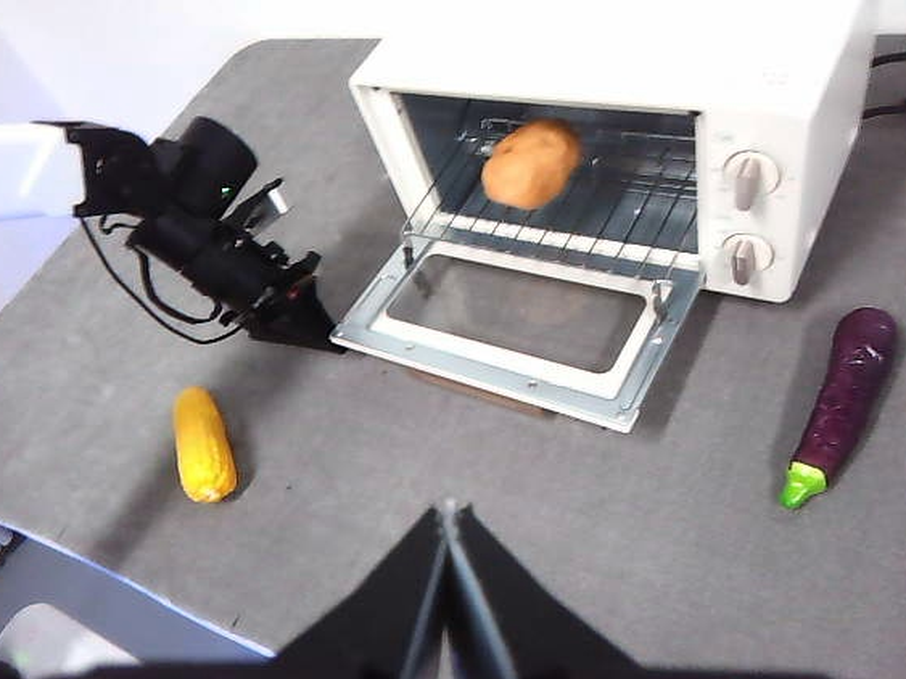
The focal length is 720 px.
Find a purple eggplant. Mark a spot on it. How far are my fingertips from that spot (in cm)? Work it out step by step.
Where the fingertips would meet: pixel (453, 523), depth ≈ 13.4 cm
Purple eggplant: pixel (845, 395), depth ≈ 50.7 cm
Ahead = object depth - fingertip depth = 50.7 - 13.4 = 37.3 cm
Right of the fingertips ≈ 27.2 cm
Down from the fingertips ≈ -1.8 cm
Straight-line distance = √(ahead² + right² + down²) = √(37.3² + 27.2² + (-1.8)²) = 46.2 cm
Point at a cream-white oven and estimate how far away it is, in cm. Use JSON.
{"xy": [761, 81], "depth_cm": 45.6}
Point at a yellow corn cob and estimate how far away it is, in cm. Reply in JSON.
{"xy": [203, 444], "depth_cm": 64.3}
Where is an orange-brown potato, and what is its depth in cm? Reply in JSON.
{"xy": [531, 164], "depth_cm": 59.3}
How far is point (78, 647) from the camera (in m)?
0.60
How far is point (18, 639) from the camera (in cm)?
61.7
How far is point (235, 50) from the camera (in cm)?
117.2
